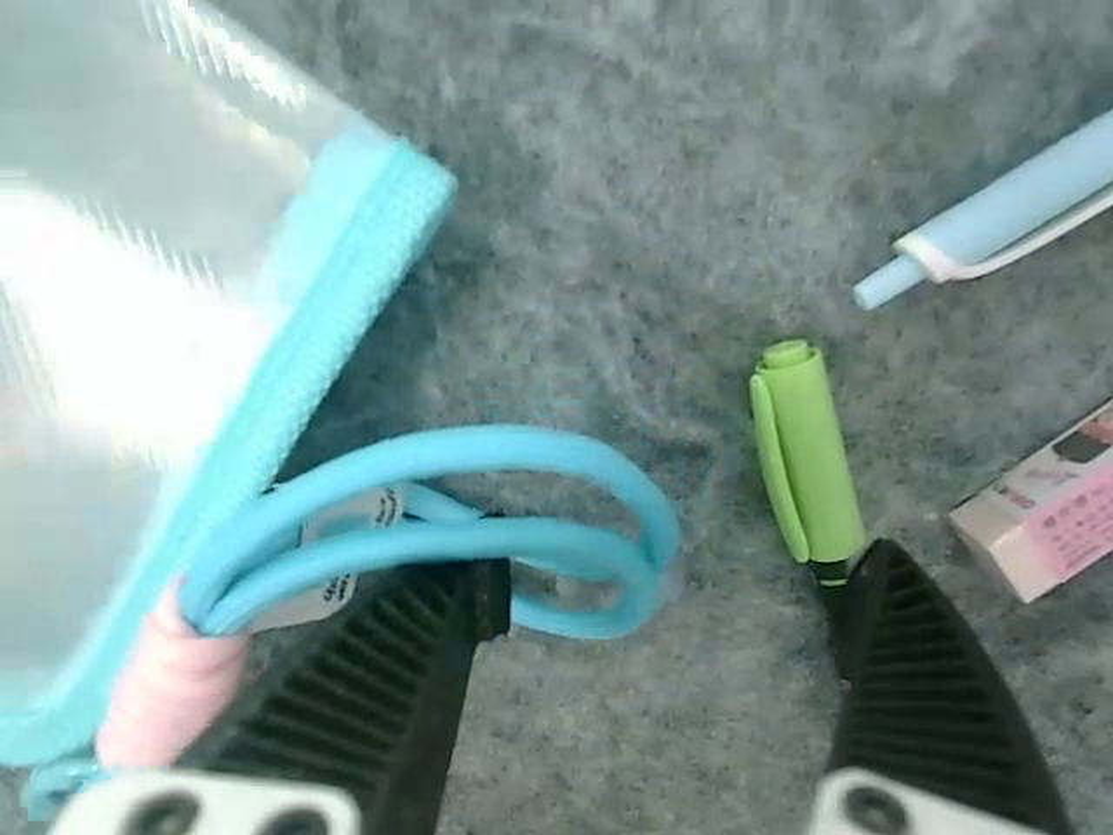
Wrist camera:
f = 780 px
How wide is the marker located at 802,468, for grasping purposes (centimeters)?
Roughly 1.5 cm.
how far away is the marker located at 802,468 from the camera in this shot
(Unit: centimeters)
13.8 cm.
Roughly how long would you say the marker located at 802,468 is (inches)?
Probably 1.8 in.
